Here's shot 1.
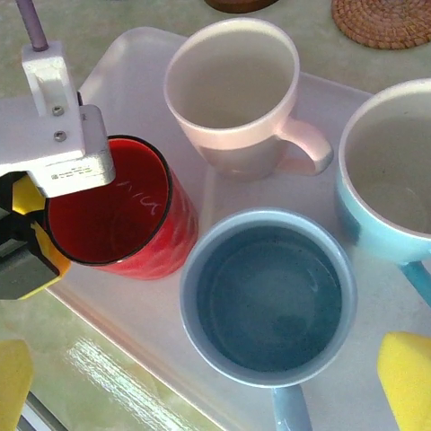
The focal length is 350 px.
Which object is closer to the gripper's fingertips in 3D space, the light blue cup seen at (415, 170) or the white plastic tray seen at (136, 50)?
The light blue cup
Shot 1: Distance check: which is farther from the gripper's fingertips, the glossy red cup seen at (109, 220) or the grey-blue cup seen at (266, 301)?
The glossy red cup
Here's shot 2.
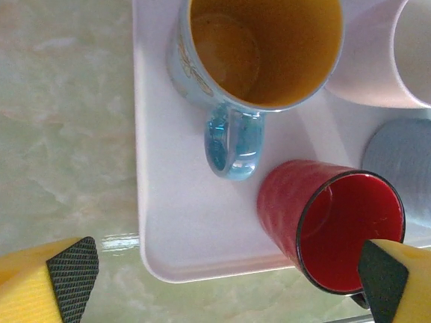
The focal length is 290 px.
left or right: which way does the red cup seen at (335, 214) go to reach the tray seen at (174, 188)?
Left
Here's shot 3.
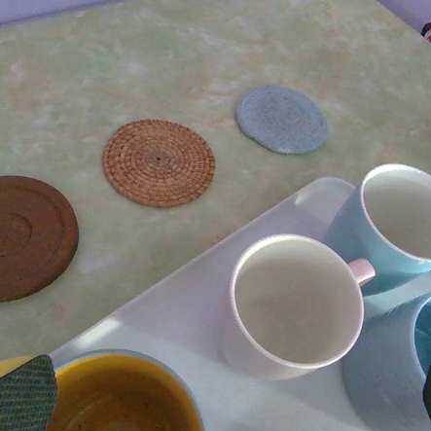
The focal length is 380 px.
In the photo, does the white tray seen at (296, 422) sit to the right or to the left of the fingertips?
Right
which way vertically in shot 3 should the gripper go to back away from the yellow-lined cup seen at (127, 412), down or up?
Up
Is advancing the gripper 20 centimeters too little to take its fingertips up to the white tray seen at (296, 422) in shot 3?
No
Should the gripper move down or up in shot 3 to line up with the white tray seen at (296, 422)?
Down
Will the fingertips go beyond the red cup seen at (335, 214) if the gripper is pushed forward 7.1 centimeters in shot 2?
No
